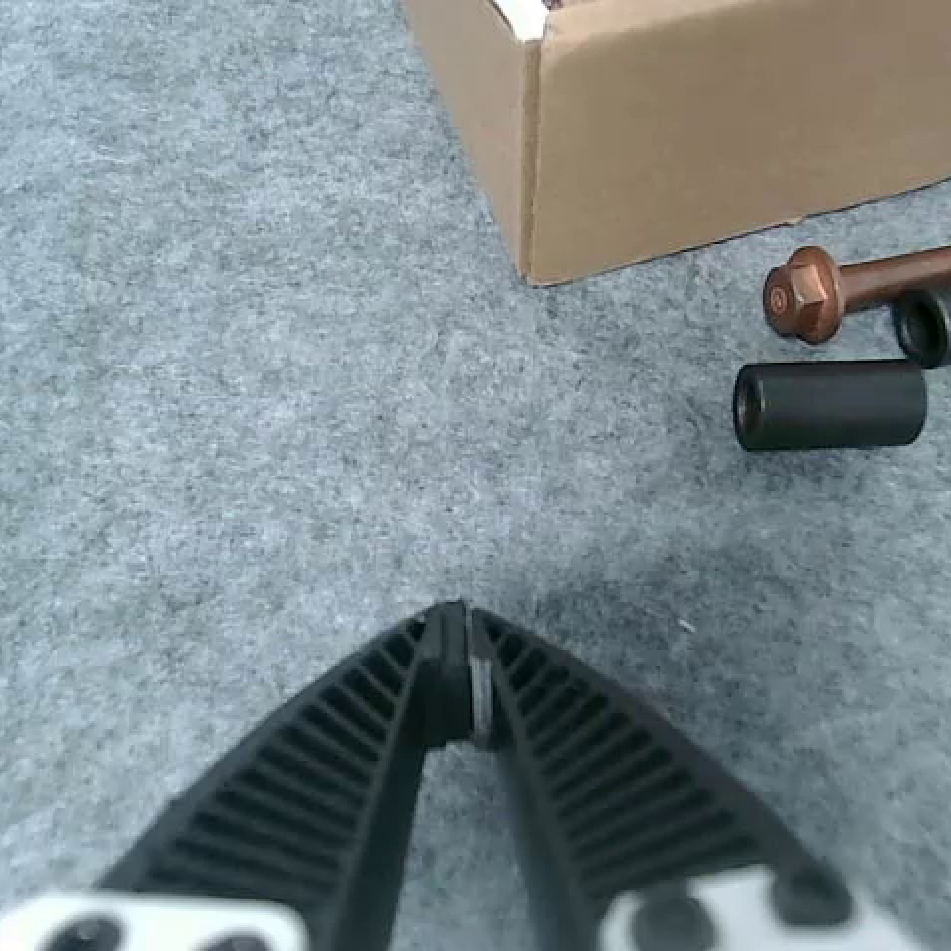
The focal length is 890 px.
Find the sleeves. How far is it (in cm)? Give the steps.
Pixel: (835, 403)
Edges: (827, 360), (830, 446)
Span in the image = √((830 − 827)² + (446 − 360)²) = 86 px
Actual span ≈ 1.7 cm
Depth = focal length × actual span / span in the image = 890 × 1.7 / 86 = 17.6 cm
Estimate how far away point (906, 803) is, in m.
0.162
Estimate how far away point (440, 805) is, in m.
0.159
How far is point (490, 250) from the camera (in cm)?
20.8
